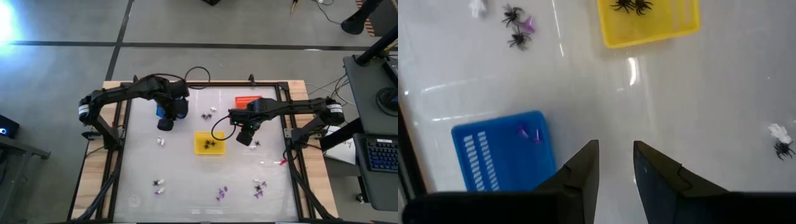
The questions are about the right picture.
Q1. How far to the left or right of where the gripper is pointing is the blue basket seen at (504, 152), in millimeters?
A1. left 151 mm

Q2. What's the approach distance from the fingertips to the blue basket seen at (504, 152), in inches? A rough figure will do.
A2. ~6 in

